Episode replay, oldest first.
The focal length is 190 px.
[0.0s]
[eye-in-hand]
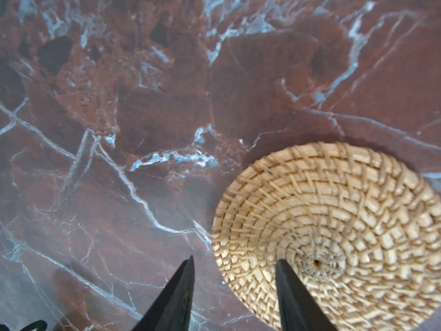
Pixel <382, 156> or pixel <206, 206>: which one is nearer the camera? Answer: It's pixel <382, 156>.
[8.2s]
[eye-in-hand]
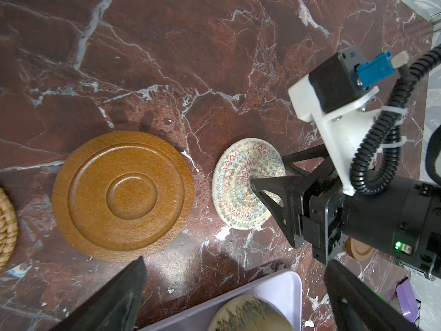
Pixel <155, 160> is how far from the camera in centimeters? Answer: It's roughly 17.9 centimeters from the lens.
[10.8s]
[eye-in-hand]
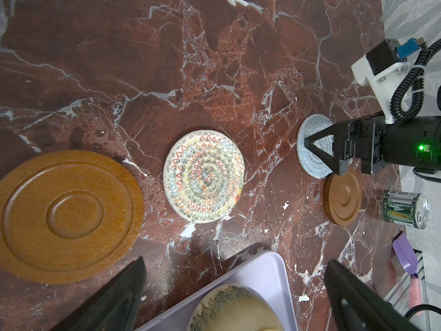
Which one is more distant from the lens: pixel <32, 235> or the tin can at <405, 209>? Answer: Farther: the tin can at <405, 209>
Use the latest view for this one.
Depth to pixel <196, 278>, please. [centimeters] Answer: Estimated at 23.1 centimeters.
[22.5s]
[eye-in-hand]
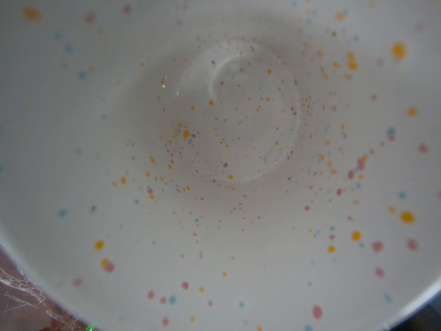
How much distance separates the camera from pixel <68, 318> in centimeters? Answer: I'd say 20.9 centimeters.
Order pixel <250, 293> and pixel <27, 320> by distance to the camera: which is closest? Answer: Pixel <250, 293>.
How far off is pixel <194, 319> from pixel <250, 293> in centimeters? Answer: That's roughly 1.7 centimeters.
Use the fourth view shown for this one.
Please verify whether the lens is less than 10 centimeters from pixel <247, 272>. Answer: Yes
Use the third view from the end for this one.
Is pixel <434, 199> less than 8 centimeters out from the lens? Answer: No
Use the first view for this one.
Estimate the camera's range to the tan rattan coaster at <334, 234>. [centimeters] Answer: It's about 8.0 centimeters away.
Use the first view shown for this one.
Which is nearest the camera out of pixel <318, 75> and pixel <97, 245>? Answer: Pixel <318, 75> is the nearer one.
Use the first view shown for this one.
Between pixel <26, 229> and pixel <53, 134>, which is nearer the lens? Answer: Pixel <53, 134> is closer.
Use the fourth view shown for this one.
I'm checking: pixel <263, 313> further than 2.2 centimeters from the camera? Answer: Yes
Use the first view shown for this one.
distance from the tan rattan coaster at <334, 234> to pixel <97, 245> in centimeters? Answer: Close to 15.9 centimeters.
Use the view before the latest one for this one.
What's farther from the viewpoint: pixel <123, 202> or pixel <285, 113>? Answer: Pixel <285, 113>, I'd say.
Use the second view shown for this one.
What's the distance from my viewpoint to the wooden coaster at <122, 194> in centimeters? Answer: The depth is 17.3 centimeters.
